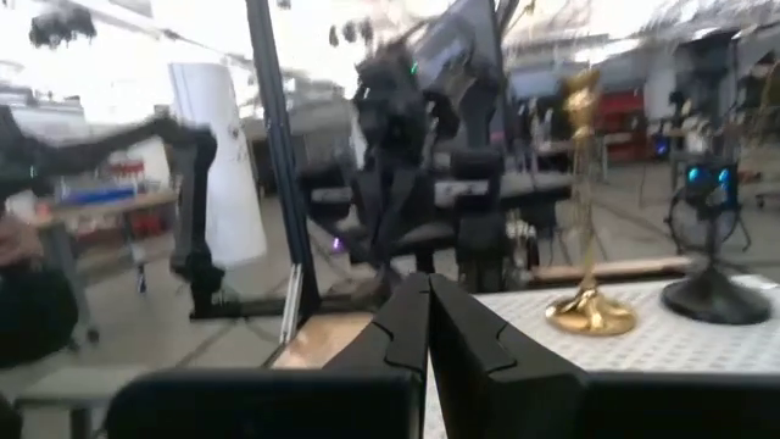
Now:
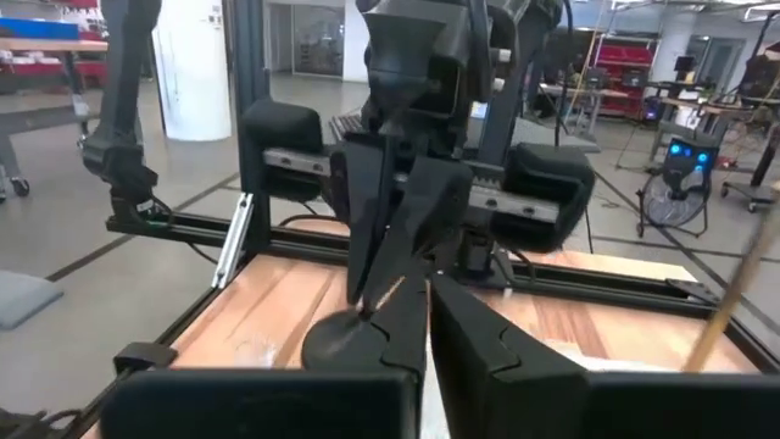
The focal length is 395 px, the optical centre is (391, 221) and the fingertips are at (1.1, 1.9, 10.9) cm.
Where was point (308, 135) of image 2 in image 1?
[336, 179]
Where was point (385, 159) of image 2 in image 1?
[378, 180]
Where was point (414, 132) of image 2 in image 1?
[391, 159]
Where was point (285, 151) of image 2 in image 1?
[324, 189]
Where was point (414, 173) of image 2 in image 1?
[395, 182]
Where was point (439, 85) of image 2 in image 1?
[398, 131]
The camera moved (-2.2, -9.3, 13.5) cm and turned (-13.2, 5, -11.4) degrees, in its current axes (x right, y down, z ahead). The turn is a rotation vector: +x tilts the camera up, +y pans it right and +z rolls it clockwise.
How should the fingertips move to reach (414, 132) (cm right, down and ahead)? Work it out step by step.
In image 1: (391, 159)
Lens distortion: small
Corrected for the turn = (391, 159) rotated by (13.2, -5, 11.4) degrees = (378, 59)
Shift in y = 59 - 132 = -73 px
Pixels from centre = 59 - 221 = -162 px
Depth = (focal length * move down - pixels from centre * move ahead) / shift = (395 * (-9.3) - (-162) * 13.5) / (-73) = (-3673.5 - (-2187)) / (-73) = -1486.5 / (-73) = 20.4 cm
Right of the camera = (x - centre x) * depth / focal length = (414 - 391) * 20.4 / 395 = 1.2 cm
Down from the camera = (y - centre y) * depth / focal length = (132 - 221) * 20.4 / 395 = -4.6 cm
Offset = (right, down, depth) - fingertips = (1.2, -4.6, 20.4) - (1.1, 1.9, 10.9) = (0.1, -6.5, 9.5) cm
Would closing now pinch that exact spot? no
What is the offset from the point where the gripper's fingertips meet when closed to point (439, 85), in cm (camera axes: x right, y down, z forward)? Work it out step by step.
In image 1: (398, 131)
Lens distortion: small
Corrected for the turn = (398, 131) rotated by (13.2, -5, 11.4) degrees = (391, 29)
Shift in y = 29 - 85 = -56 px
Pixels from centre = 29 - 221 = -192 px
Depth = (focal length * move down - pixels from centre * move ahead) / shift = (395 * (-9.3) - (-192) * 13.5) / (-56) = (-3673.5 - (-2592)) / (-56) = -1081.5 / (-56) = 19.3 cm
Right of the camera = (x - centre x) * depth / focal length = (439 - 391) * 19.3 / 395 = 2.3 cm
Down from the camera = (y - centre y) * depth / focal length = (85 - 221) * 19.3 / 395 = -6.6 cm
Offset = (right, down, depth) - fingertips = (2.3, -6.6, 19.3) - (1.1, 1.9, 10.9) = (1.2, -8.5, 8.4) cm
Would closing now pinch that exact spot? no
